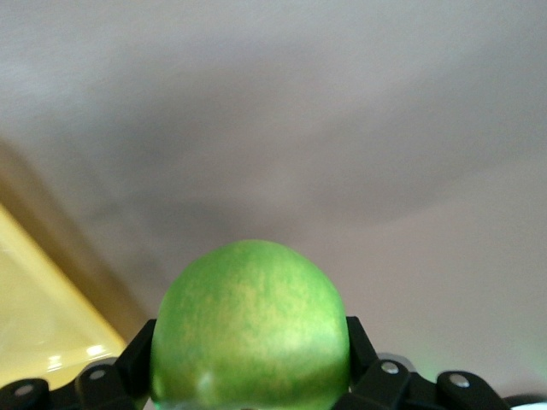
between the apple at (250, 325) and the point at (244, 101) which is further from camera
The point at (244, 101) is more distant.
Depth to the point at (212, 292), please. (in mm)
Around 115 mm.
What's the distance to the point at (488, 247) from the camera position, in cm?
Maybe 29.1 cm.
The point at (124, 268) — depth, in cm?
Maybe 28.3 cm.
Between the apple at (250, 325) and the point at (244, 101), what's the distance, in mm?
Close to 154 mm.
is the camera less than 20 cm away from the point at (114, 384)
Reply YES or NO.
YES
